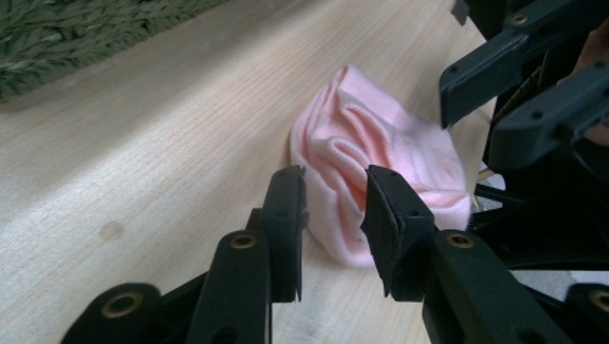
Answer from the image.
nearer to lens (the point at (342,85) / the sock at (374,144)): the sock at (374,144)
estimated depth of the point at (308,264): 13.4 cm
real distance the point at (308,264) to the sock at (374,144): 6.0 cm
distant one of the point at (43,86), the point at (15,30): the point at (43,86)
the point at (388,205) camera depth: 8.1 cm
